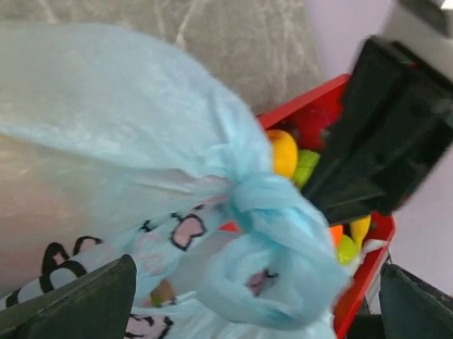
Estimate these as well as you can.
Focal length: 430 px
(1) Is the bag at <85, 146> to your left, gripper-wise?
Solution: yes
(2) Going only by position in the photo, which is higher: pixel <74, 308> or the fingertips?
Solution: the fingertips
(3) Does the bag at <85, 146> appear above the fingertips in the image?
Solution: yes
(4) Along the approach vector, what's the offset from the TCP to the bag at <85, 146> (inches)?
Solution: 2.5 inches
